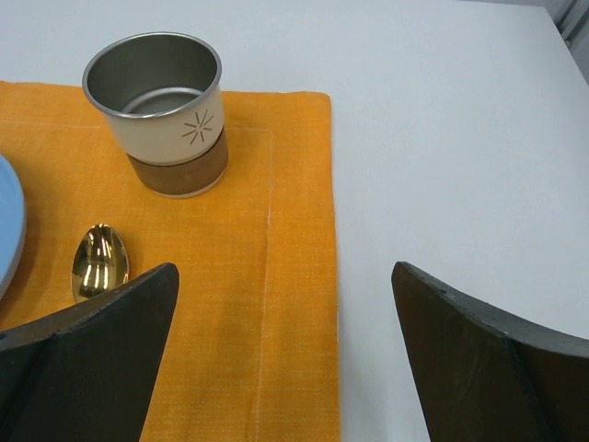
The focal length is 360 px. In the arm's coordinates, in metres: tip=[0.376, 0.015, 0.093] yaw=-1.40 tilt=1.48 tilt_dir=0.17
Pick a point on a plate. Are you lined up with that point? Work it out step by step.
Plate: at (13, 212)
Where the gripper would land if lowered straight down: (283, 332)
Gap right in the picture ~ -0.174 m
Gap up in the picture ~ 0.069 m
Picture right, in the arm's axes = (cos(yaw), sin(yaw)) = (cos(-1.40), sin(-1.40)) = (0.170, -0.985)
Picture up, in the arm's axes = (-sin(yaw), cos(yaw)) = (0.985, 0.170)
Move = gap right * picture right + gap up * picture up = -0.174 * (0.170, -0.985) + 0.069 * (0.985, 0.170) = (0.038, 0.183) m
Goal = tip + move = (0.376, 0.015) + (0.038, 0.183) = (0.414, 0.198) m
Length of the move = sqrt(0.038**2 + 0.183**2) = 0.187 m
Lined up (within 0.02 m)? 0.187 >= 0.02, so no
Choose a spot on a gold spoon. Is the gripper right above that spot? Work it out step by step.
Gold spoon: at (101, 262)
Where the gripper would land if lowered straight down: (283, 332)
Gap right in the picture ~ -0.107 m
Gap up in the picture ~ 0.033 m
Picture right, in the arm's axes = (cos(yaw), sin(yaw)) = (cos(-1.40), sin(-1.40)) = (0.170, -0.985)
Picture up, in the arm's axes = (-sin(yaw), cos(yaw)) = (0.985, 0.170)
Move = gap right * picture right + gap up * picture up = -0.107 * (0.170, -0.985) + 0.033 * (0.985, 0.170) = (0.014, 0.111) m
Goal = tip + move = (0.376, 0.015) + (0.014, 0.111) = (0.390, 0.126) m
Length of the move = sqrt(0.014**2 + 0.111**2) = 0.112 m
Lined up (within 0.02 m)? 0.112 >= 0.02, so no
